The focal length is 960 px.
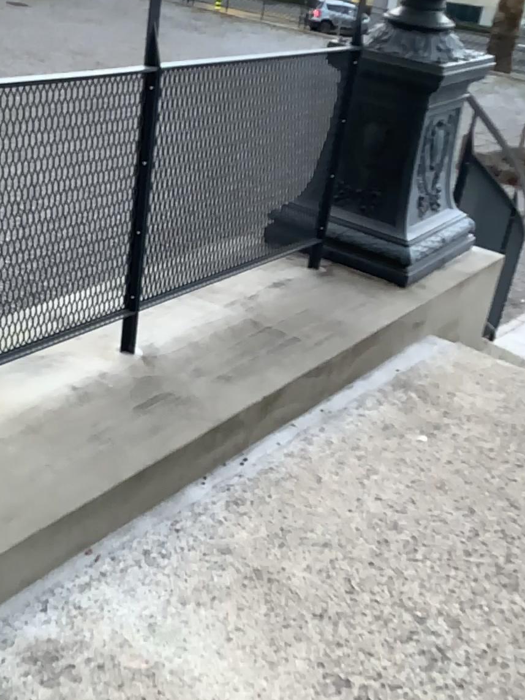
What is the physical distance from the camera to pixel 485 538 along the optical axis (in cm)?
252

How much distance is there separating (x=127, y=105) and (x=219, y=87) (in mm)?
408

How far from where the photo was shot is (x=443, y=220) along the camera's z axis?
391cm

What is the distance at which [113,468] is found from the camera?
7.48 ft

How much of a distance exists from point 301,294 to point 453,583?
139 cm

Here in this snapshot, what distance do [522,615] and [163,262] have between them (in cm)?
140

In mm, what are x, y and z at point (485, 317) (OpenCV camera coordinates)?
(1016, -148, 4510)

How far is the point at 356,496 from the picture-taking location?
8.56 feet

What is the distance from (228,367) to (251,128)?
752 mm

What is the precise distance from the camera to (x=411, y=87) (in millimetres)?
3499

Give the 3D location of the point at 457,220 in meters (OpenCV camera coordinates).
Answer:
(0.79, -0.52, 4.02)

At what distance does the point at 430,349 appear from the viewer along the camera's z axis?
3637 mm

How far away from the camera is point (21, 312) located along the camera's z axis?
7.81 feet

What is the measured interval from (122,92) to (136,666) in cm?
138

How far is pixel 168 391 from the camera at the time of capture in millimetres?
2678

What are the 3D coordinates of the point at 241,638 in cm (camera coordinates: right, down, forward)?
(-4, 61, 203)

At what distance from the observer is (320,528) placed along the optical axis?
8.02ft

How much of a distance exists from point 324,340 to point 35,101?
1295mm
